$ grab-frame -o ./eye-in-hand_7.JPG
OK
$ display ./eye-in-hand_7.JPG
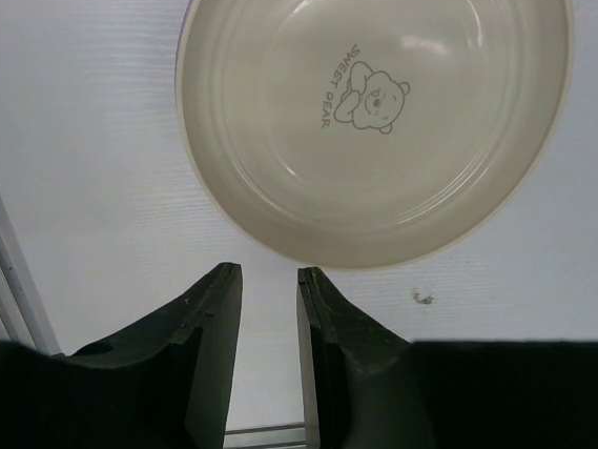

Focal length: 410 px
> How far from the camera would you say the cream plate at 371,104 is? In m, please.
0.226m
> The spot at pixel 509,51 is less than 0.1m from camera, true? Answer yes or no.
No
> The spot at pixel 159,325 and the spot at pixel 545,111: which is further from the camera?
The spot at pixel 545,111
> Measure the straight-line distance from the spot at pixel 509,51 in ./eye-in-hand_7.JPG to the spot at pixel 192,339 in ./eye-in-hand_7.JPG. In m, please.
0.223m
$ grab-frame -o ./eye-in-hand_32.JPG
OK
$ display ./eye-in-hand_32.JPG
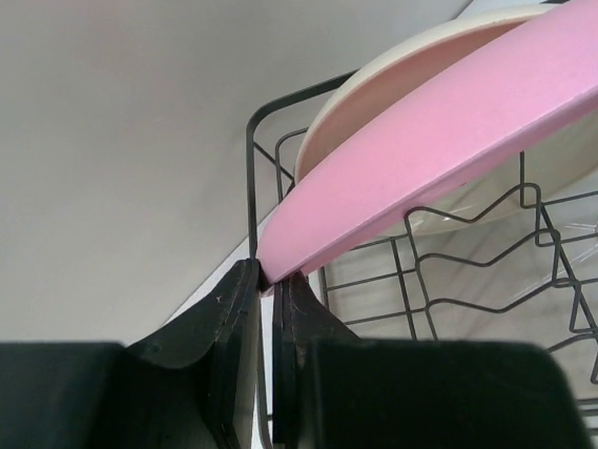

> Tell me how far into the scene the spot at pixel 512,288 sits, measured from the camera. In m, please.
0.323m
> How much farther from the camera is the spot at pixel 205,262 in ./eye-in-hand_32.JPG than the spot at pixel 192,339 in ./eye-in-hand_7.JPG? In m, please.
0.347m
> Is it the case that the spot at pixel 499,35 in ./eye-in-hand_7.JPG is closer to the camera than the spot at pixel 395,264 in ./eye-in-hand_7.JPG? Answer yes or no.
Yes
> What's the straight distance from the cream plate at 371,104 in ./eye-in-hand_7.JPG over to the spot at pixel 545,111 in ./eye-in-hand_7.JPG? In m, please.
0.091m
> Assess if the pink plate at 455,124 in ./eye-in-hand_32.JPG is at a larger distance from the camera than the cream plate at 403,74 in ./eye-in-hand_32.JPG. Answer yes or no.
No
